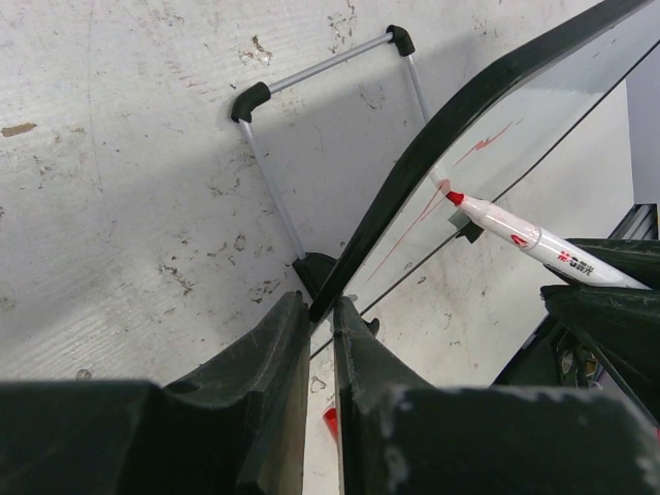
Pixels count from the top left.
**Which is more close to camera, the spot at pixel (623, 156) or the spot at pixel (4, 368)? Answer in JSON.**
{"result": "spot at pixel (4, 368)"}

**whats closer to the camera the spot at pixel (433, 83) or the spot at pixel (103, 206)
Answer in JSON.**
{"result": "spot at pixel (103, 206)"}

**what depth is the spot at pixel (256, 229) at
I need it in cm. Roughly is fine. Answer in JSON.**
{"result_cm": 26}

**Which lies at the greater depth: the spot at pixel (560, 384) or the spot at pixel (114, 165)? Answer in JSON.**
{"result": "spot at pixel (560, 384)"}

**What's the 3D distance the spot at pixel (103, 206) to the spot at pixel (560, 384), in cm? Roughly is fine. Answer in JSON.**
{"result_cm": 55}

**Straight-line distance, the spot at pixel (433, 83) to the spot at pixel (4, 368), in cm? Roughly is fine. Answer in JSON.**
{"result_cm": 32}

